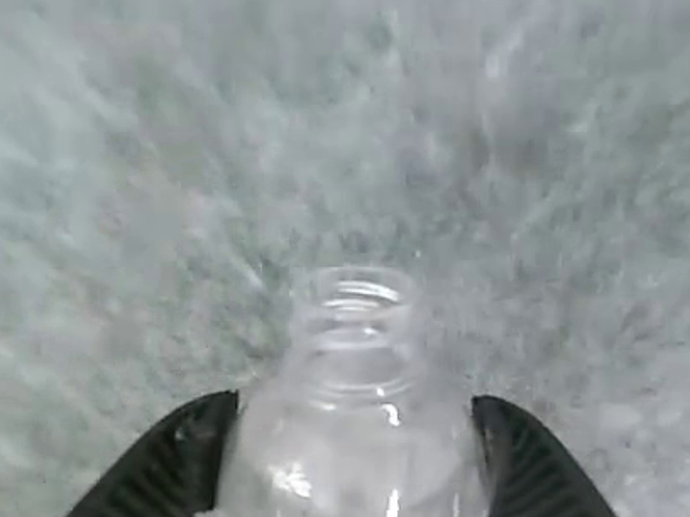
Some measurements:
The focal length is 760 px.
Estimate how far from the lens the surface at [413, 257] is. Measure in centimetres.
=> 15.8cm.
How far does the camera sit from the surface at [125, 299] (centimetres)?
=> 16.2cm.
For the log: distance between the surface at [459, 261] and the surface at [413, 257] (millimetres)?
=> Roughly 10mm.
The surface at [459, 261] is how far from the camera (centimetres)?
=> 15.9cm or so.
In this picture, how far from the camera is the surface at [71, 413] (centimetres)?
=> Maybe 17.1cm.
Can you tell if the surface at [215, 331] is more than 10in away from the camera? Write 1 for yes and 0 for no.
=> 0
